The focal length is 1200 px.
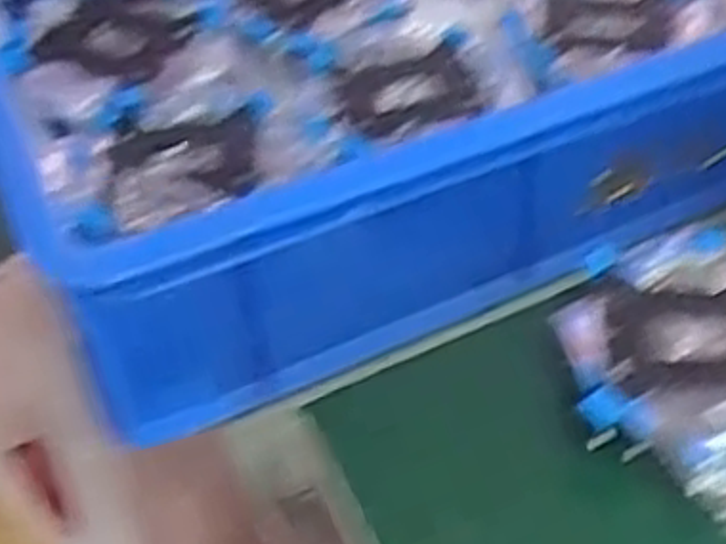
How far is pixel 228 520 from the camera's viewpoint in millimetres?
789

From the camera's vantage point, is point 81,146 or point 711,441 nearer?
point 711,441

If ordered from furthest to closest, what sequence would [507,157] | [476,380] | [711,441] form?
[507,157]
[476,380]
[711,441]

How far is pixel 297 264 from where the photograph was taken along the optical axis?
0.546 metres

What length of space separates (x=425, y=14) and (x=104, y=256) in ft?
0.802

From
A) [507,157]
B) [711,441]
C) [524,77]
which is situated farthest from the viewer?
[524,77]

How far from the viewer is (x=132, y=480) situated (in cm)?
85.5

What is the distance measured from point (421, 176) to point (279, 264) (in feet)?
0.241

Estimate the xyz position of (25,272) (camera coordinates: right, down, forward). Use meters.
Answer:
(-0.222, -0.002, 0.828)

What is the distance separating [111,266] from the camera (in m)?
0.484

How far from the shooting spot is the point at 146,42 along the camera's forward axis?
0.631 meters

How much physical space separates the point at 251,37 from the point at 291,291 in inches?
6.20

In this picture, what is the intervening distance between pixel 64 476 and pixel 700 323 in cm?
52.9

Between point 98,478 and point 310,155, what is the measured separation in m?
0.391

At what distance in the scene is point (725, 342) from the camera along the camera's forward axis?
1.581ft

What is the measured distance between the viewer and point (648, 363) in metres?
0.478

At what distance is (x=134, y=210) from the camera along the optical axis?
1.785 feet

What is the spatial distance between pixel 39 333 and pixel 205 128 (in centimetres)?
31.1

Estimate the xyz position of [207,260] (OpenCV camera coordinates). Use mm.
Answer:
(-64, -6, 508)

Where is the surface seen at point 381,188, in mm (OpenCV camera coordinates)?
(8, -37, 524)

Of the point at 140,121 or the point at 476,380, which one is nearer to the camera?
the point at 476,380

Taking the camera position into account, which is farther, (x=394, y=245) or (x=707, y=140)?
(x=707, y=140)

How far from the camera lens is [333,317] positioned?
60.1 centimetres
